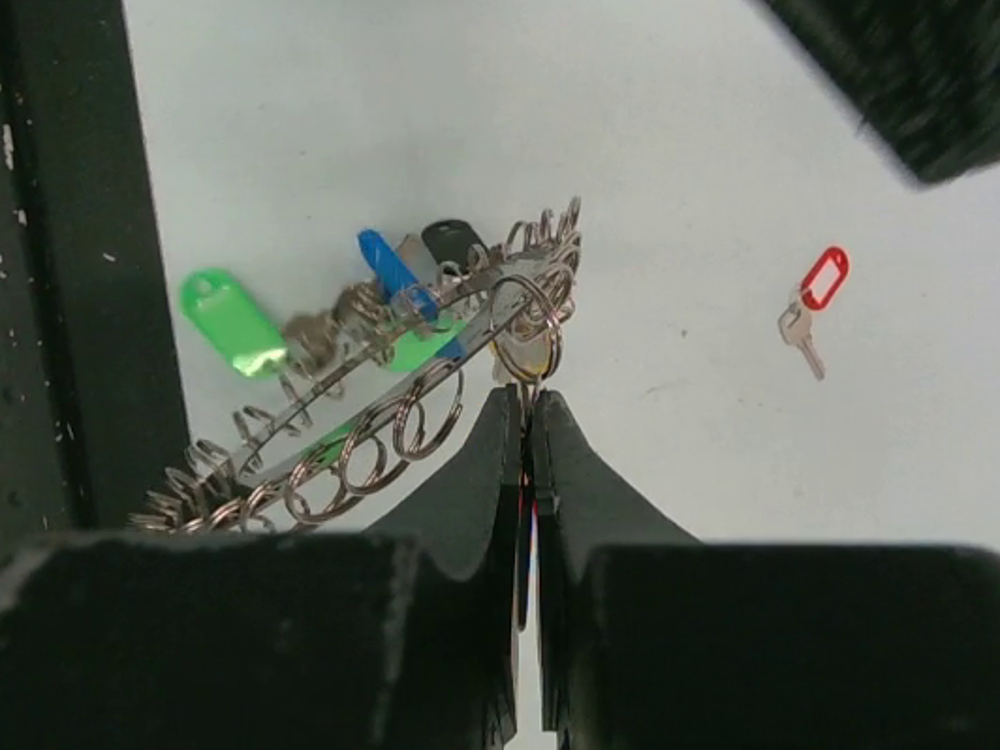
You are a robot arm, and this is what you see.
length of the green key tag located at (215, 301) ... 4.9 centimetres.
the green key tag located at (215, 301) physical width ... 2.3 centimetres.
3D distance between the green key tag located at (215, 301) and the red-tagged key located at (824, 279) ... 34.8 centimetres.
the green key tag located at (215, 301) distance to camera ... 28.0 centimetres.
